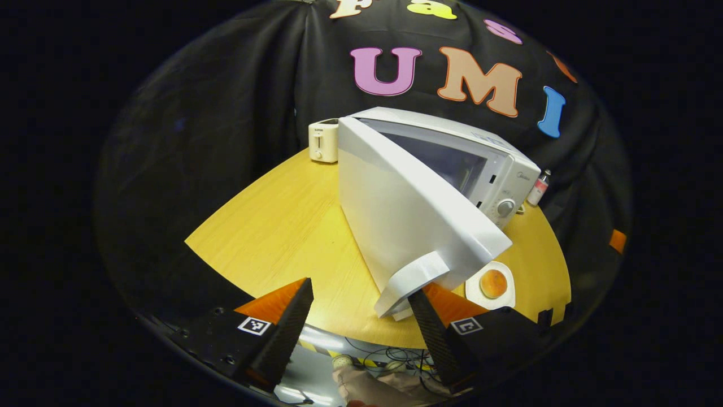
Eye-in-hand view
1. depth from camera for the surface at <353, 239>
approx. 380 mm
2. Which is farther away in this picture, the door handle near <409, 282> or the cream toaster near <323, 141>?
the cream toaster
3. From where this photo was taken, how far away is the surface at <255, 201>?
approx. 457 mm
